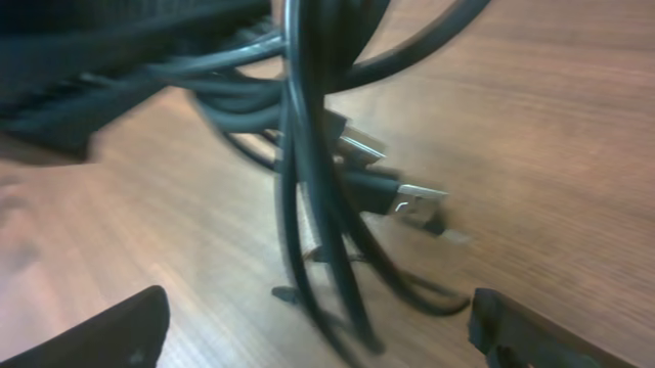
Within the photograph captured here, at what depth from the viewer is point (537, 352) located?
6.8 cm

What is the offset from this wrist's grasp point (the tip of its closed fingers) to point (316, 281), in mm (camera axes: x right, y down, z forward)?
(-5, 35, 141)

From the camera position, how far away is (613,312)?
16.4 centimetres

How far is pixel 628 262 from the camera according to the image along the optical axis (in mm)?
168

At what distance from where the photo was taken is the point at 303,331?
0.228 metres

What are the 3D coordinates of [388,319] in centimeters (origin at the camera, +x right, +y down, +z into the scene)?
(4.0, 8.5, 20.7)

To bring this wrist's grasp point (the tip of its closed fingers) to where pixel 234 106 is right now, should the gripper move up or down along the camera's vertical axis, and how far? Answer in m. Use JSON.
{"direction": "up", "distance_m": 0.055}

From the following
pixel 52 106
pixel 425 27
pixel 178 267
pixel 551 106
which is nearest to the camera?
pixel 52 106

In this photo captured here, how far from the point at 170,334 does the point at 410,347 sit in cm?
19.8

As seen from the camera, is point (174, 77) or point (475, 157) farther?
point (475, 157)

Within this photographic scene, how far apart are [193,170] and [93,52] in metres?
0.268

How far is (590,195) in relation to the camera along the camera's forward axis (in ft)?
0.606

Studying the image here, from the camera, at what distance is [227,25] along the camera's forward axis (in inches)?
3.41

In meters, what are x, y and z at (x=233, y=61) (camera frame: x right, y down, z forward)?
(-0.023, -0.031, 0.086)

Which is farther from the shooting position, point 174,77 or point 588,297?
point 588,297

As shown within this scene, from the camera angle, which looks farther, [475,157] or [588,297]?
[475,157]

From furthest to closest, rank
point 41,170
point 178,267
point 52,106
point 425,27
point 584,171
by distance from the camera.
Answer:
point 41,170, point 178,267, point 425,27, point 584,171, point 52,106

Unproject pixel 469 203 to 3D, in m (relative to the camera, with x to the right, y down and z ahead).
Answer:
(0.093, 0.013, 0.211)

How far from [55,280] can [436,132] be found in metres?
0.429

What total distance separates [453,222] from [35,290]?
0.457m

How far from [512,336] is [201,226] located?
0.899 feet

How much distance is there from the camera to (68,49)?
0.242 feet

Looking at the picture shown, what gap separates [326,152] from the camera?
0.076 metres

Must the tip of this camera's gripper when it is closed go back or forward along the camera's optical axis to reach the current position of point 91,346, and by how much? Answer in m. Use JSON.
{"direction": "back", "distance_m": 0.031}

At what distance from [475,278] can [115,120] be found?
7.67 inches

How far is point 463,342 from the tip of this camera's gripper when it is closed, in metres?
0.133

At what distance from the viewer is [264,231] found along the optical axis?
271mm
